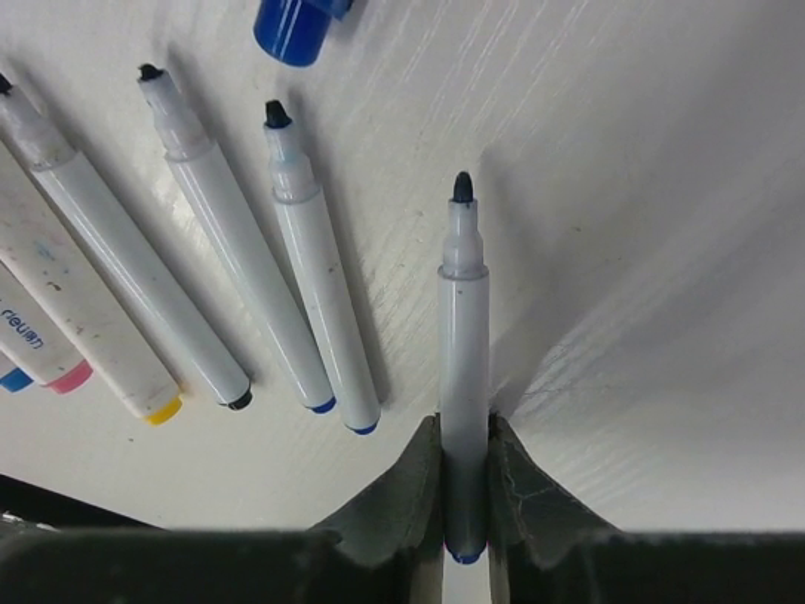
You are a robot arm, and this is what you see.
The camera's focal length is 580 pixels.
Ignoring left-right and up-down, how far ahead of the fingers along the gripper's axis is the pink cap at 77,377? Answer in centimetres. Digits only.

1.3

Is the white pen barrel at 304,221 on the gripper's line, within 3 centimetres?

no

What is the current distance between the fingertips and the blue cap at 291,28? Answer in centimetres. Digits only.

9.8

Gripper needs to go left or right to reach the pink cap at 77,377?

left

